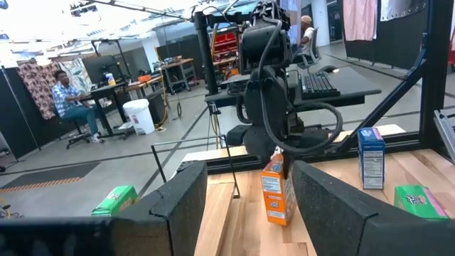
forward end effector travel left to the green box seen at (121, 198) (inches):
9.7
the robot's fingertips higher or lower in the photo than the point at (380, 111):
lower
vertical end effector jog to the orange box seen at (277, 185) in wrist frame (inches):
down by 7.7
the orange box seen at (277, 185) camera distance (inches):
17.4
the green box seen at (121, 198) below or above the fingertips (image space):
below
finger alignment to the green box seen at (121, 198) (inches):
left by 8.1 / down by 7.9
